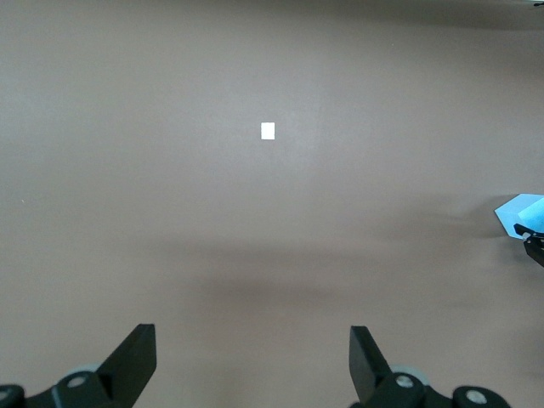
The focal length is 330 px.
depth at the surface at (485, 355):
64.6 cm.
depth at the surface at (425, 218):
62.1 cm.
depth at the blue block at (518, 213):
55.4 cm.
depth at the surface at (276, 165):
61.2 cm.
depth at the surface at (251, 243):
62.5 cm.
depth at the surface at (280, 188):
61.6 cm.
